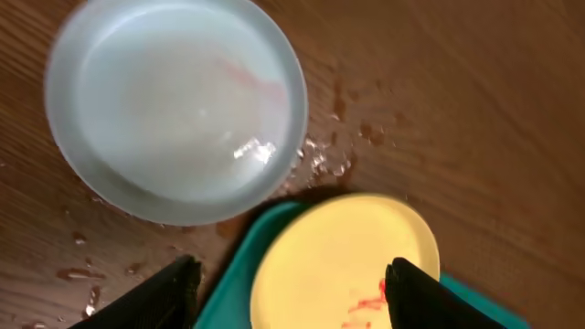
The gripper is lined up with the white plate @ (175,90) once it moves 92 mm left and 23 mm up.
The gripper's remaining advance to be level with the turquoise tray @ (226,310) is 107 mm.
The arm's lateral step to align the jaws with the turquoise tray is 59 mm left.
Along where the gripper points, the separation between its tips and the white plate @ (175,90) is 163 mm.
